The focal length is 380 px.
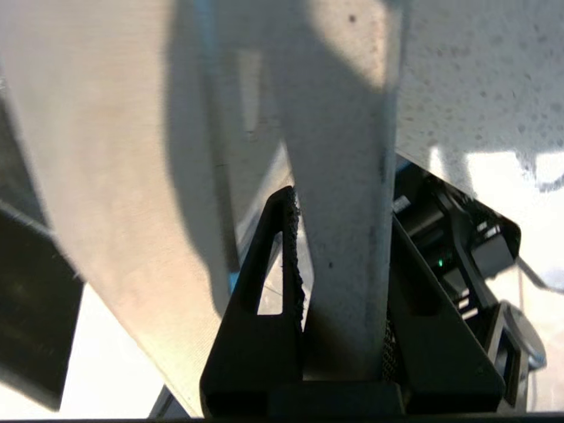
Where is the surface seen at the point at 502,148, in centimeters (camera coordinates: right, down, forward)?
(11.0, -3.1, 18.6)

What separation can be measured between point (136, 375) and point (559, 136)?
1.234 ft

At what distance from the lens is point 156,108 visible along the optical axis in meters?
0.200

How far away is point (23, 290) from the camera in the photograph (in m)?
0.565

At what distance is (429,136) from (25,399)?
0.556m

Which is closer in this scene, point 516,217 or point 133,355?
point 516,217

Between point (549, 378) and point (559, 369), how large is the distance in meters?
0.045

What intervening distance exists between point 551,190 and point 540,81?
0.054 metres

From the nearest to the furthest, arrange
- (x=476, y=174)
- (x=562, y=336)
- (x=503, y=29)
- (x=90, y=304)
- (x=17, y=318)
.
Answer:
(x=503, y=29), (x=476, y=174), (x=90, y=304), (x=17, y=318), (x=562, y=336)

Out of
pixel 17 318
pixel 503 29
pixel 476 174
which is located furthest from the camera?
pixel 17 318

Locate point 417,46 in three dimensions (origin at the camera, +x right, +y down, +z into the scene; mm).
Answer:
(64, -77, 176)

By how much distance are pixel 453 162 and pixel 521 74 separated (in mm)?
50

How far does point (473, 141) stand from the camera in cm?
18.9

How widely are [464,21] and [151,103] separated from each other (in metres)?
0.156

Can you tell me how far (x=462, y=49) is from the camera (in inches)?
6.81

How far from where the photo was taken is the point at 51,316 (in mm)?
552

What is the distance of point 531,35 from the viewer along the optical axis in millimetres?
164

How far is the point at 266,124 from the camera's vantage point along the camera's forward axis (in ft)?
0.640

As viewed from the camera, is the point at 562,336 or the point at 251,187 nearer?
the point at 251,187

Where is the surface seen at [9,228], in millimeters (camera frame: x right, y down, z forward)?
(-444, 28, 619)

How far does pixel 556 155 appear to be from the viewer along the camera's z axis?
179mm

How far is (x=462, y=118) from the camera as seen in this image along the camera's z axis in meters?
0.186

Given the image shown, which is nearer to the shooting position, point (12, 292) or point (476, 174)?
point (476, 174)
